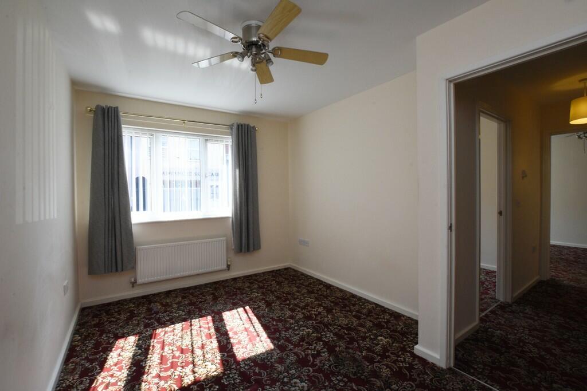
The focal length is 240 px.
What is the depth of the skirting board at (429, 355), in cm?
180.4
